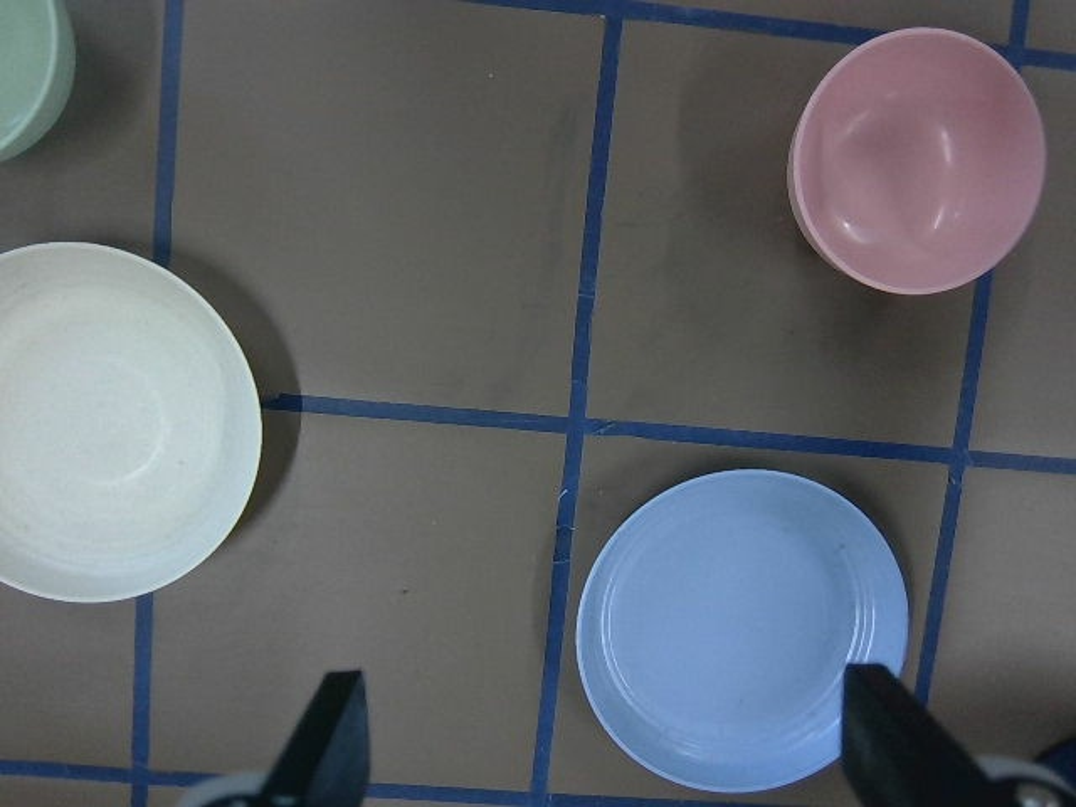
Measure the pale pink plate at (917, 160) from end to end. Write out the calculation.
Physical size ≈ 13.3 cm
Edge pixels: (859, 280), (978, 43)
Size in the image = √((978 − 859)² + (280 − 43)²) = 265 px
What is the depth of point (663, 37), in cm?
44.7
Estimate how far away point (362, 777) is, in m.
0.143
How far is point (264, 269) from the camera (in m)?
0.450
